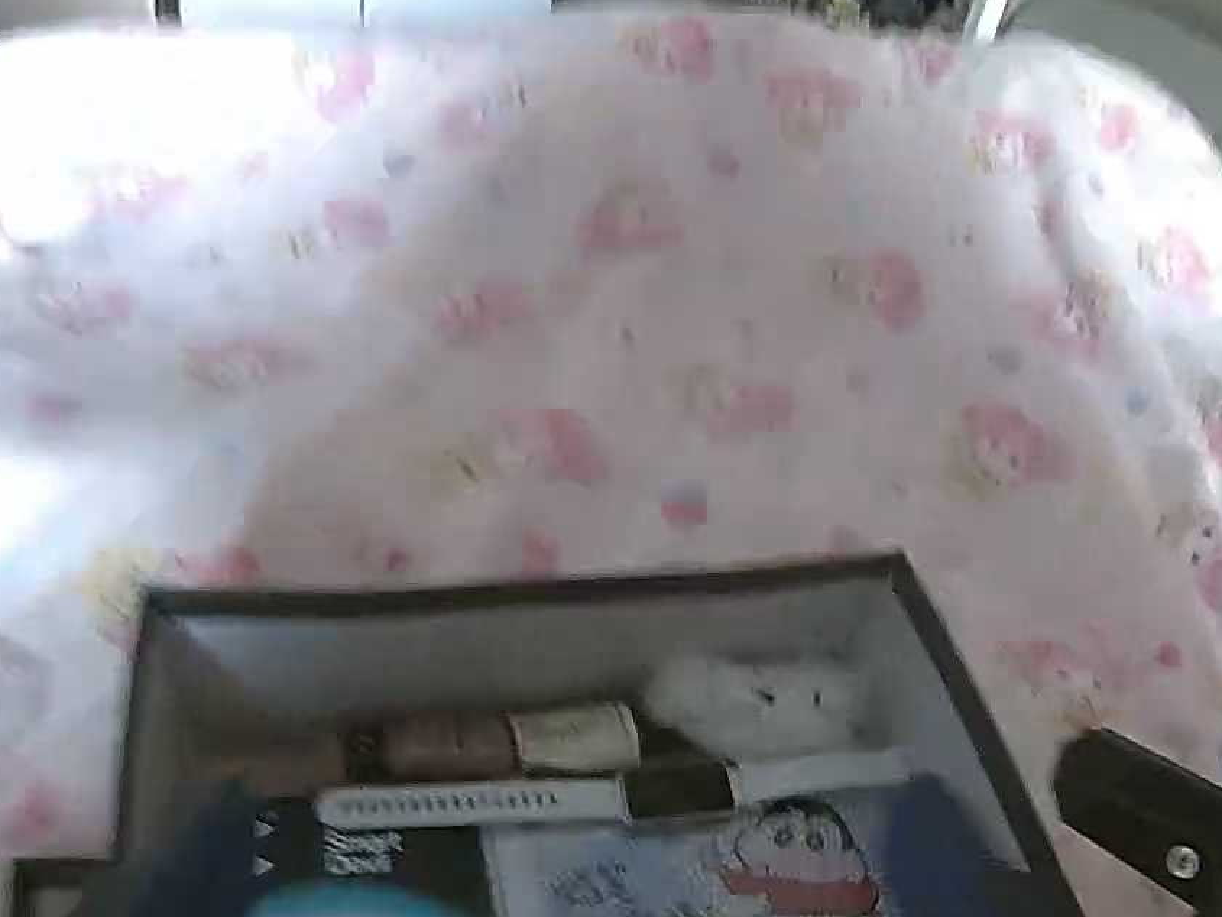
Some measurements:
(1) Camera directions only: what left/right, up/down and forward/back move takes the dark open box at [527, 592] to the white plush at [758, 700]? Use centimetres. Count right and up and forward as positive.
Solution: (9.0, -4.5, 2.5)
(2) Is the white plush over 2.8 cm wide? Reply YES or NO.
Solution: YES
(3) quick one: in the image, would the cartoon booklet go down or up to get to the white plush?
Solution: up
